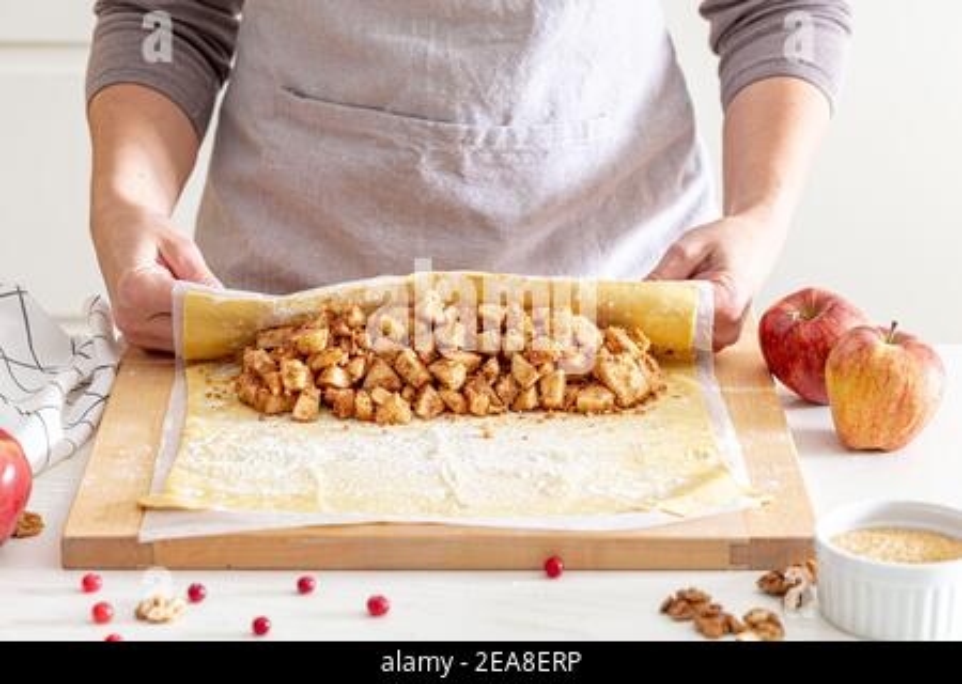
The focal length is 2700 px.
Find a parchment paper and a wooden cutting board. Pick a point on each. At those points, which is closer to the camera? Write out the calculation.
Parchment paper: pixel (283, 308), depth ~ 178.9 cm
Wooden cutting board: pixel (441, 543), depth ~ 155.2 cm
Compare the depths: 155.2 < 178.9
Answer: wooden cutting board
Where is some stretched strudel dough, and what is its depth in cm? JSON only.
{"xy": [447, 445], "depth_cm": 166.3}
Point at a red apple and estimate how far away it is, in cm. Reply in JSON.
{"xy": [881, 387], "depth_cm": 168.5}
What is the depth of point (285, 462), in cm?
164.2
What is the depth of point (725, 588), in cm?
153.5
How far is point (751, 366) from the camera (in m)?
1.804
